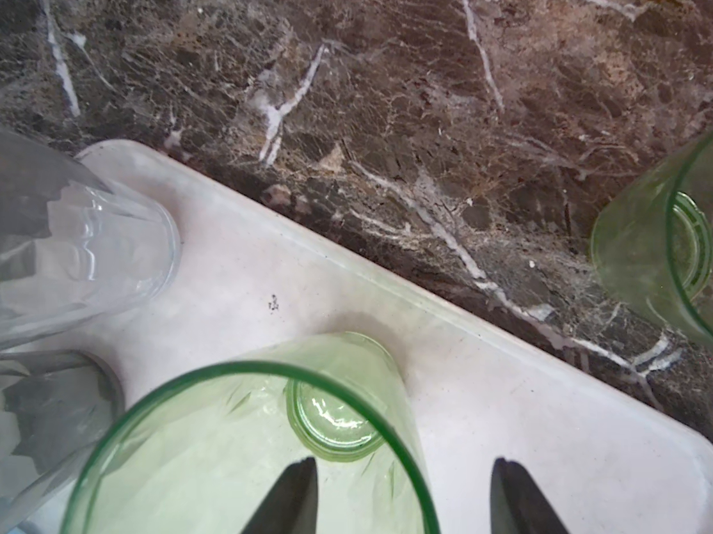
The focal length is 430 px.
Question: how far is the cream tray at (556,394) away from the gripper tips
[meters]
Answer: 0.158

